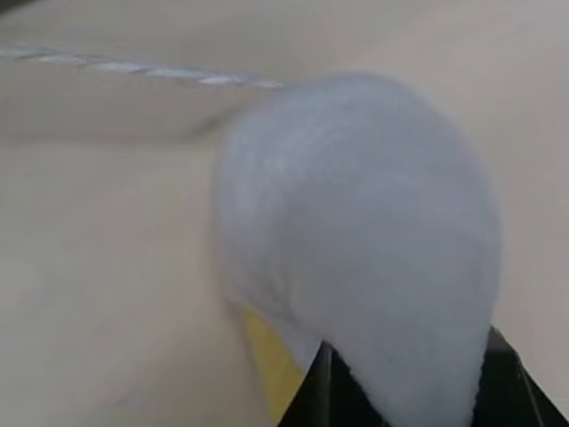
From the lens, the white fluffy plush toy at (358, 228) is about 7.6cm away.
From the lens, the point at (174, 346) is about 10.8cm away.
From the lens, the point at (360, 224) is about 7.7cm away.
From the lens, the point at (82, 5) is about 12.3cm away.
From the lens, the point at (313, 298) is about 7.7cm away.
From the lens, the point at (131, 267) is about 11.1cm away.
